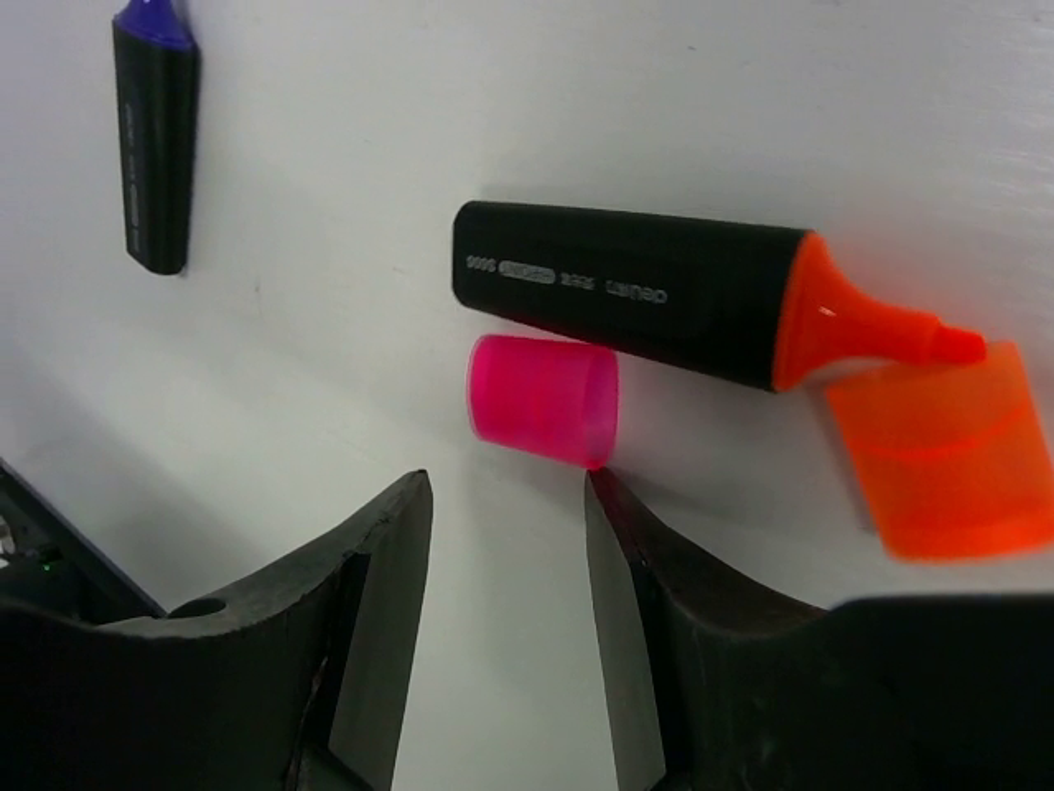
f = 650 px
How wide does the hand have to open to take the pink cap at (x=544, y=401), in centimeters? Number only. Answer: 3.3
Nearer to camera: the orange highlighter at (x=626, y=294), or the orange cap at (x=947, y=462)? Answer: orange cap
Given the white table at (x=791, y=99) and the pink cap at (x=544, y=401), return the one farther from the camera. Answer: pink cap
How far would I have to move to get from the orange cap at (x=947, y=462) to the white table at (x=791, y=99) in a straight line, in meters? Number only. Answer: 0.064
